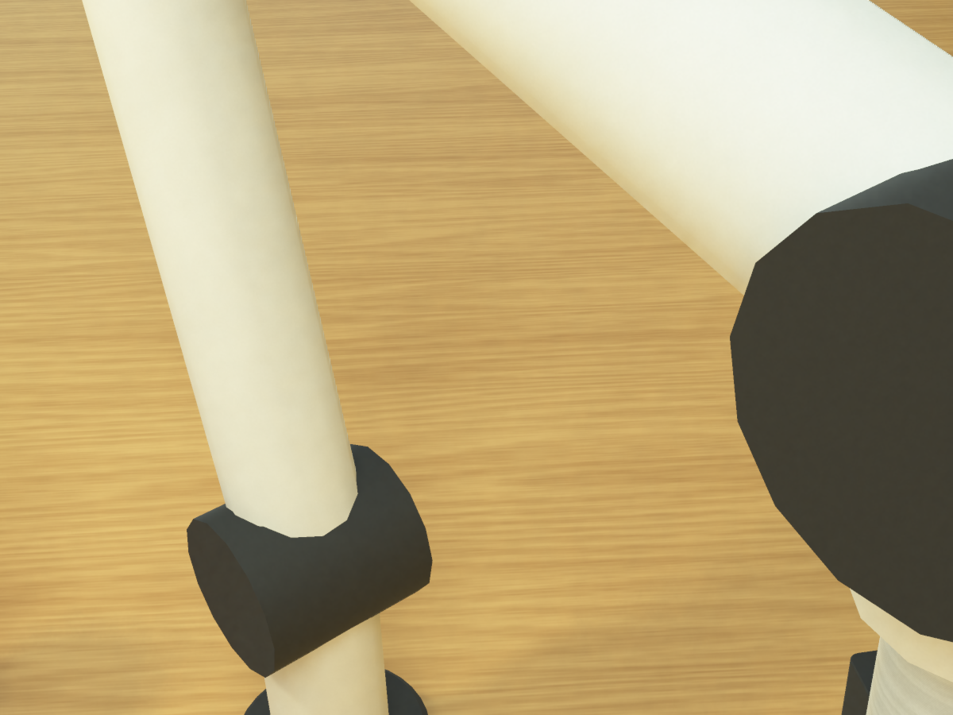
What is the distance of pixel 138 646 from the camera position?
857mm

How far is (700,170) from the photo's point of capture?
0.895 feet

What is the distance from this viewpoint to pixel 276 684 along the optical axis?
0.686 meters

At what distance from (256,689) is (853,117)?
2.204ft

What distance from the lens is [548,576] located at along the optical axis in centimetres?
90.7

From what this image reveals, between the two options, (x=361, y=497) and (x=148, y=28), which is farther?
(x=361, y=497)

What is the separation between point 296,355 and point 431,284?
0.674 metres

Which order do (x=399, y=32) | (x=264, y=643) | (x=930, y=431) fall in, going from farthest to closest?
(x=399, y=32), (x=264, y=643), (x=930, y=431)

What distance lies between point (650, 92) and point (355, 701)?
498 mm

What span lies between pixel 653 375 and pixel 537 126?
22.67 inches

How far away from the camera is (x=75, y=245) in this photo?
53.09 inches

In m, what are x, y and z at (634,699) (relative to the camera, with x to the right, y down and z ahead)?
(0.105, 0.226, 0.810)

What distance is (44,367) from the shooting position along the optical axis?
1.150 m

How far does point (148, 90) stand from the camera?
1.758ft

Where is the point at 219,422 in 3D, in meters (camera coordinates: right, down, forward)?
(-0.127, 0.032, 0.605)

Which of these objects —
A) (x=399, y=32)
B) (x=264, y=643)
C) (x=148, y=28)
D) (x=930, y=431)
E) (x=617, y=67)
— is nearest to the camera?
(x=930, y=431)

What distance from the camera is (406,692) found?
77.4cm

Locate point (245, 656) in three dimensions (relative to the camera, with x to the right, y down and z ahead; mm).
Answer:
(-124, 161, 659)

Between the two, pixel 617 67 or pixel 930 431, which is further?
pixel 617 67

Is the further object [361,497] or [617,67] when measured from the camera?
[361,497]

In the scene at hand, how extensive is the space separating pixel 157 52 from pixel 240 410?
0.567ft

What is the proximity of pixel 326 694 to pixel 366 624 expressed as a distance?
47 mm

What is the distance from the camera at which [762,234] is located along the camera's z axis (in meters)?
0.264
